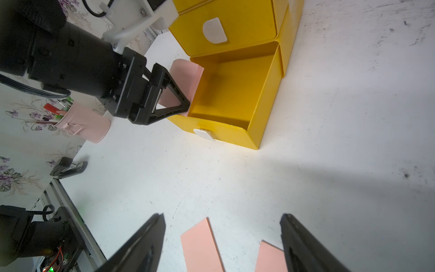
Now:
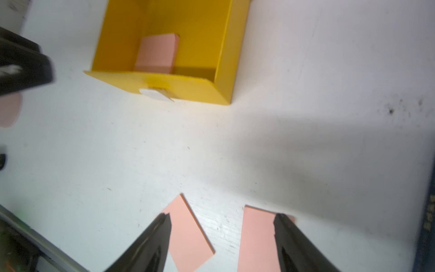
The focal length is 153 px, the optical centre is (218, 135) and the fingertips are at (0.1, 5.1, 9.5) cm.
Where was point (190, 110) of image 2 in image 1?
[226, 150]
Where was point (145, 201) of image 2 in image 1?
[176, 218]
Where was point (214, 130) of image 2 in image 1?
[243, 168]
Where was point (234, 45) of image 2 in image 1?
[265, 107]
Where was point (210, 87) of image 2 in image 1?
[244, 134]
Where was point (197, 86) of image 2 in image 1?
[234, 132]
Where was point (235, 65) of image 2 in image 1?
[265, 121]
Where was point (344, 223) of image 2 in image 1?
out of view
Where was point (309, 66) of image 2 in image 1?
[327, 128]
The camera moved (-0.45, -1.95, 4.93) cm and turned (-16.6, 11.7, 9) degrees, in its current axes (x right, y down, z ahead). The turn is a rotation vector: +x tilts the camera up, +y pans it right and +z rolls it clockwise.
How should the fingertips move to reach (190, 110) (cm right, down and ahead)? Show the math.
Same point in image 1: (226, 150)
Lens distortion: small
Without the rotation = (226, 150) rotated by (16.6, -11.7, -9) degrees = (193, 106)
Disparity in y = 106 − 110 = -4 px, too small to triangulate
Depth by eye ≈ 20.9 cm
Right of the camera ≈ -3.8 cm
Down from the camera ≈ -3.1 cm
From the fingertips = (right, down, depth) − fingertips = (-3.8, -3.1, 20.9) − (0.1, 5.1, 9.5) = (-3.9, -8.2, 11.4) cm
Is that point where the fingertips would close? no
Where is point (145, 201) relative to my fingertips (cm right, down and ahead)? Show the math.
Same point in image 1: (176, 218)
Lens distortion: small
Without the rotation = (176, 218) rotated by (16.6, -11.7, -9) degrees = (157, 178)
Disparity in y = 178 − 201 = -23 px
Pixels from centre = 178 − 135 = 43 px
Depth = (focal length × move down − pixels from centre × move ahead) ÷ disparity = (153 × (-1.95) − 43 × 4.93) ÷ (-23) = (-298.35 − 211.99) ÷ (-23) = -510.34 ÷ (-23) = 22.2 cm
Right of the camera ≈ -10.7 cm
Down from the camera ≈ 9.0 cm
From the fingertips = (right, down, depth) − fingertips = (-10.7, 9.0, 22.2) − (0.1, 5.1, 9.5) = (-10.8, 3.9, 12.7) cm
Is that point where the fingertips would close? no
